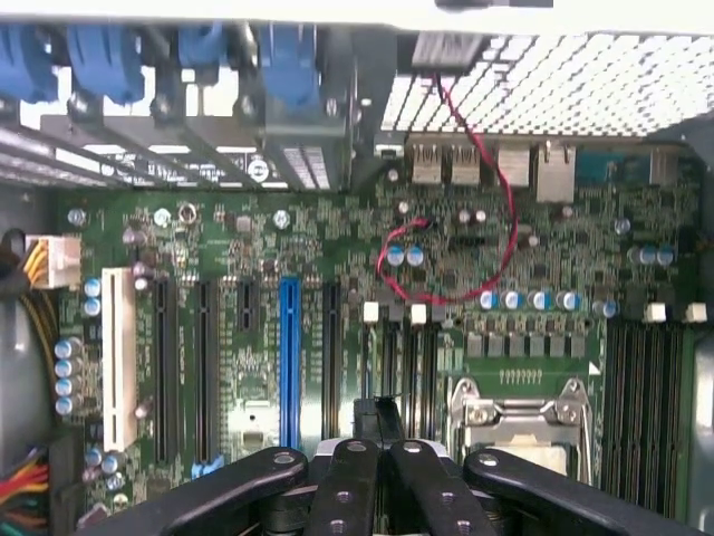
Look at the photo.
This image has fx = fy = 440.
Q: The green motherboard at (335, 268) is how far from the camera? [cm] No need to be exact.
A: ~22 cm.
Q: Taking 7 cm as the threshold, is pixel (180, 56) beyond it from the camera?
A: Yes.
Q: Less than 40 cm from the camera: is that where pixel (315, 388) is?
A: Yes.
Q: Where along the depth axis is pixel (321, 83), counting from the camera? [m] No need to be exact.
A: ~0.11 m.
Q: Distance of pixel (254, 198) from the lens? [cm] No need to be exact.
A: ~22 cm.
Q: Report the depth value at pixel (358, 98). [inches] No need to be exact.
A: ~6 in.
